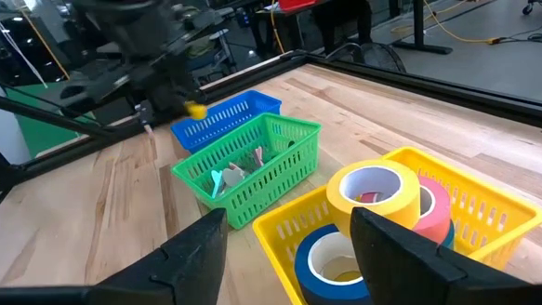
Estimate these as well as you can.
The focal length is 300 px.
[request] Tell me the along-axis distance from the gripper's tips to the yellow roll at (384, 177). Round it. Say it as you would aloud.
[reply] Four inches.
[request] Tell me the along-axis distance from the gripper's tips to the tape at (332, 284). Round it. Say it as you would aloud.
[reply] Two inches.
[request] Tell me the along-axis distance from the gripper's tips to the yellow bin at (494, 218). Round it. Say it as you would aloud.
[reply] Three inches.
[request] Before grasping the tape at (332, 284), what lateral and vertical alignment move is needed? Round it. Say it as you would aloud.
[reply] Right: one inch; down: three inches.
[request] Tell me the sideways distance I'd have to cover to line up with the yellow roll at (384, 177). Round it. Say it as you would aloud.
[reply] Right: three inches.
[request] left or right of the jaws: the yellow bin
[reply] Right.
